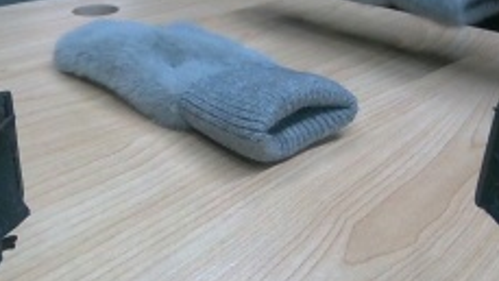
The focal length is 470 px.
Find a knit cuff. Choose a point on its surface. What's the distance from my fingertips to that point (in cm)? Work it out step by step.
Where the fingertips would meet: pixel (245, 127), depth ≈ 11.4 cm
Knit cuff: pixel (266, 110), depth ≈ 23.7 cm
Forward = object depth − fingertip depth = 23.7 − 11.4 = 12.3 cm
Right of the fingertips ≈ 2.1 cm
Down from the fingertips ≈ -0.1 cm
Straight-line distance = √(forward² + right² + down²) = √(12.3² + 2.1² + (-0.1)²) = 12.5 cm
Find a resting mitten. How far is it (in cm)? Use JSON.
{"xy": [197, 81], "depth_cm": 26.9}
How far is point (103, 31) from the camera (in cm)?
33.4
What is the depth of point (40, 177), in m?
0.231
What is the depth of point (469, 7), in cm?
33.5
